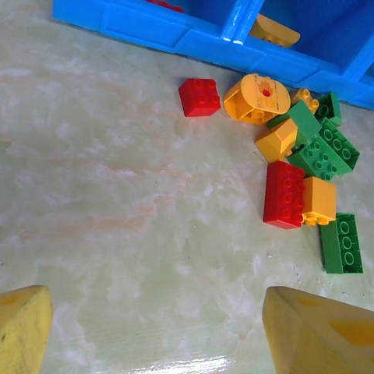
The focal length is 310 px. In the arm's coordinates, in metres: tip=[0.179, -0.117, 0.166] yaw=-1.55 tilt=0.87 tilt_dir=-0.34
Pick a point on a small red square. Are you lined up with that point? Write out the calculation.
Small red square: pixel (199, 98)
Spot straight below the gripper: (78, 278)
Error right in the picture ≈ 0.094 m
Error up in the picture ≈ 0.163 m
Picture right, in the arm's axes = (cos(yaw), sin(yaw)) = (cos(-1.55), sin(-1.55)) = (0.021, -1.000)
Picture up, in the arm's axes = (-sin(yaw), cos(yaw)) = (1.000, 0.021)
Move = error right × picture right + error up × picture up = 0.094 × (0.021, -1.000) + 0.163 × (1.000, 0.021) = (0.165, -0.091) m
New position = tip + move = (0.179, -0.117) + (0.165, -0.091) = (0.344, -0.208) m
Distance to move = √(0.165² + (-0.091)²) = 0.188 m
Lined up (within 0.02 m)? 0.188 ≥ 0.02, so no
